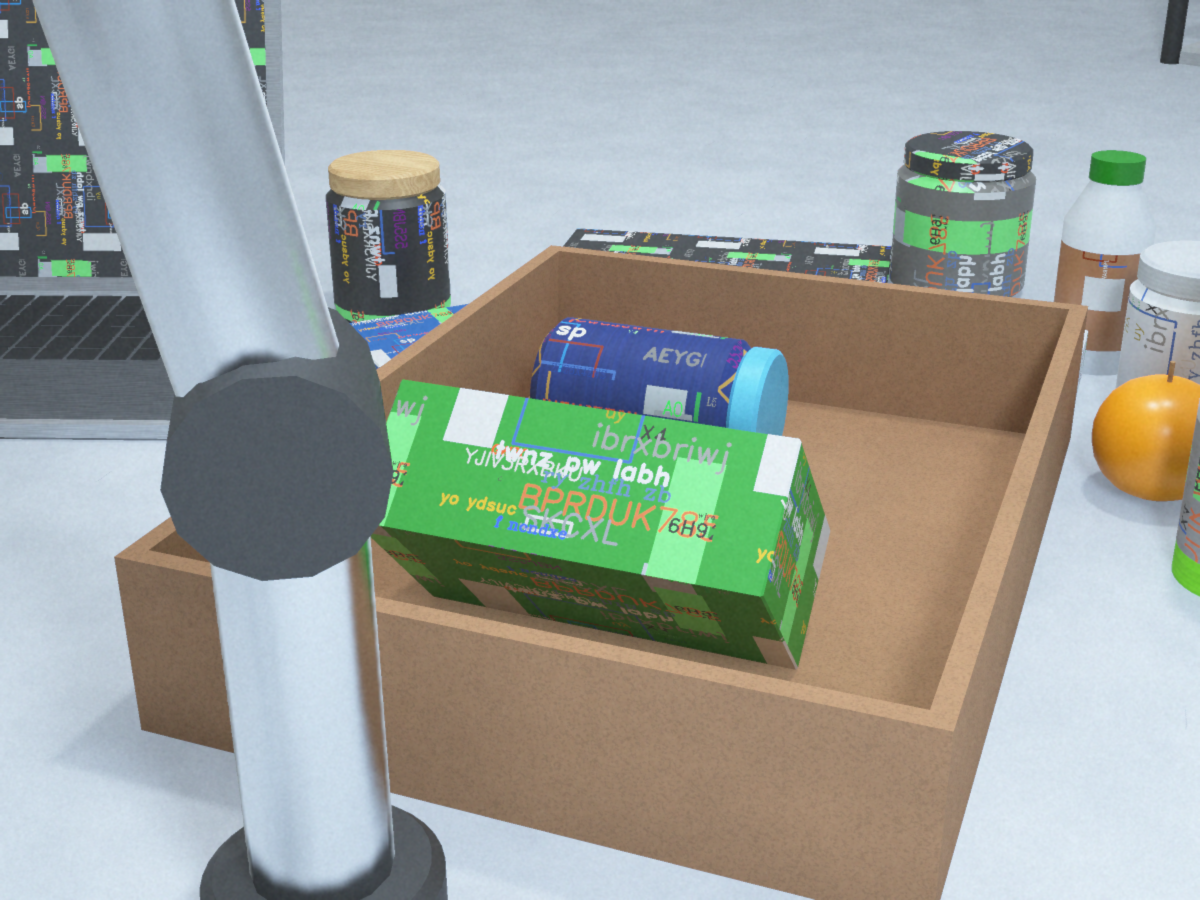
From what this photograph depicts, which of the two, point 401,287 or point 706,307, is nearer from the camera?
point 706,307

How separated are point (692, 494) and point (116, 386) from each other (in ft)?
1.431

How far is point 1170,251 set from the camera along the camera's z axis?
0.802 m

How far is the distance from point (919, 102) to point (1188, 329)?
856 mm

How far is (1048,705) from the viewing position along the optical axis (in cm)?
59.8

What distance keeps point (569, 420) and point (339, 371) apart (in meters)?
0.210

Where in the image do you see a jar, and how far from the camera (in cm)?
[387, 234], 94.9 cm

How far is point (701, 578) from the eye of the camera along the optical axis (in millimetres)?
546

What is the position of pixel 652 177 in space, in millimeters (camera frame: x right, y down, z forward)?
(45, -233, 1317)

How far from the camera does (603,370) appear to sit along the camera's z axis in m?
0.757

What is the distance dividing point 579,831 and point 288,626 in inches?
6.47

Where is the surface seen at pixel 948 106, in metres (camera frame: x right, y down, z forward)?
(0.353, -0.348, 1.562)

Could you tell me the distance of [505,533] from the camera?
1.879 ft

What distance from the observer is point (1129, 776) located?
0.557 m

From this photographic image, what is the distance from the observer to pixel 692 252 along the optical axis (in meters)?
1.091

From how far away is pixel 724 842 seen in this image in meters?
0.503

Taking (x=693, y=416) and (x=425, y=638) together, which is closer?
(x=425, y=638)

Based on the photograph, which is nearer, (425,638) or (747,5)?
(425,638)
